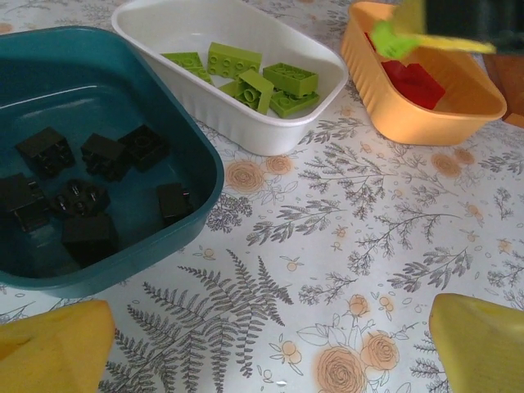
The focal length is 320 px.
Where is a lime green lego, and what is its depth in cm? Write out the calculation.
Pixel: (228, 61)
Opposite edges: (208, 57), (259, 69)
Span in the image = sqrt((259 - 208)^2 + (69 - 57)^2) = 52 px
Physical span: about 6.2 cm
Distance = focal length * physical span / span in the image = 320 * 6.2 / 52 = 38.2 cm
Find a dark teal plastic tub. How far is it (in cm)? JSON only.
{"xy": [79, 81], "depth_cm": 33.2}
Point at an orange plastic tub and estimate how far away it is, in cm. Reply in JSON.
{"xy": [472, 102], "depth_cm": 42.6}
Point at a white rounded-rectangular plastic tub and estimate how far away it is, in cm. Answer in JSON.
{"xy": [159, 26], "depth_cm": 38.9}
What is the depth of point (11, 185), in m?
0.23
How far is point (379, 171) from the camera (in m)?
0.37
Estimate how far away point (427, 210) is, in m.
0.35
